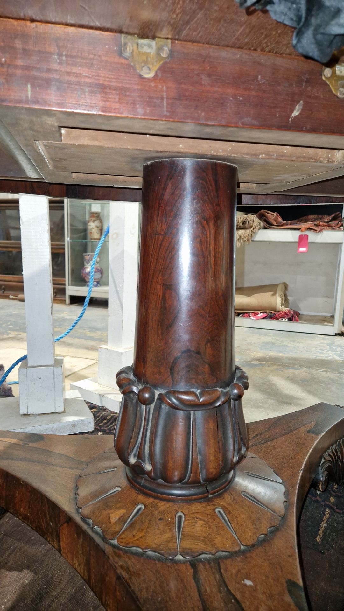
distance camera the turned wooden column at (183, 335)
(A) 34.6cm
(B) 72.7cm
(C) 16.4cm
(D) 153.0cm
(B)
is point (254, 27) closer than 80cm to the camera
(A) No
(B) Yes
(B)
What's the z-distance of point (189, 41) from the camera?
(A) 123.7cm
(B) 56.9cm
(B)
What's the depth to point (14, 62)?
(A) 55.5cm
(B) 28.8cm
(A)
